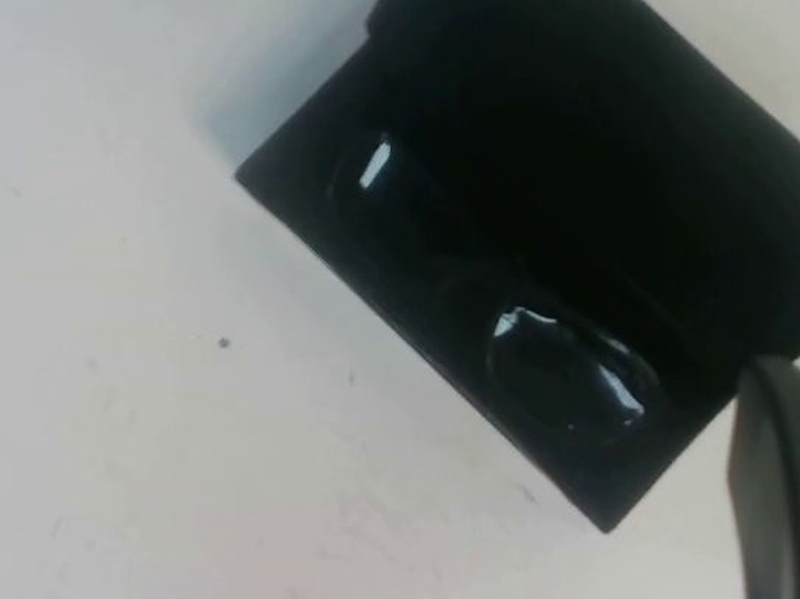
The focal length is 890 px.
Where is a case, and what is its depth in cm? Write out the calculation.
Pixel: (765, 202)
Edges: (430, 362), (704, 58)
Apparent size = sqrt((704 - 430)**2 + (362 - 58)**2) = 409 px
Actual size ~ 12.6 cm
Depth = focal length * actual size / apparent size = 890 * 12.6 / 409 = 27.4 cm
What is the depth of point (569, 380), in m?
0.281
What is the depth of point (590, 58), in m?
0.275
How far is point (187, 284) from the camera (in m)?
0.326
